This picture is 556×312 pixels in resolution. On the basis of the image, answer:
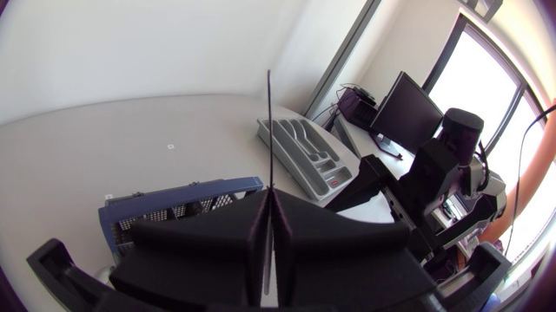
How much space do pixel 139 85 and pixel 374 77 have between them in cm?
220.0

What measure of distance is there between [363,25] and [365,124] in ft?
2.677

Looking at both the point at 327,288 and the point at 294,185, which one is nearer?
the point at 327,288

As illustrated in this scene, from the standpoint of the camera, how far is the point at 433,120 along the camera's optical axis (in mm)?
1168

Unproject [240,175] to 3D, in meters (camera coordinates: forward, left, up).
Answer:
(0.541, 0.083, -0.095)

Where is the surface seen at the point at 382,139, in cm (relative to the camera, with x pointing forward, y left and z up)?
(144.5, -93.4, 1.9)

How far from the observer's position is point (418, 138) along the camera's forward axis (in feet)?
4.093

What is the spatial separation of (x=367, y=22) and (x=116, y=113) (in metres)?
1.122

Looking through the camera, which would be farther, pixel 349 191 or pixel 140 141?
pixel 140 141

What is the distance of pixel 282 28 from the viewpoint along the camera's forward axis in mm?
833

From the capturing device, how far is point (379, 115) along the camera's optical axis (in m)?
1.143

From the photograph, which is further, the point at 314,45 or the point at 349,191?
the point at 314,45

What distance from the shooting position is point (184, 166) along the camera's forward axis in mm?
475

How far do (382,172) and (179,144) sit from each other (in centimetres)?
50.9

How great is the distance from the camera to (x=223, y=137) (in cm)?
63.6

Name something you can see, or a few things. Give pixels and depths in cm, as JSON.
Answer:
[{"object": "organizer", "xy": [306, 154], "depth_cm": 67.0}]

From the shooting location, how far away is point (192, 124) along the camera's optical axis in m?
0.618

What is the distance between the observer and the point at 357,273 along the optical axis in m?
0.037
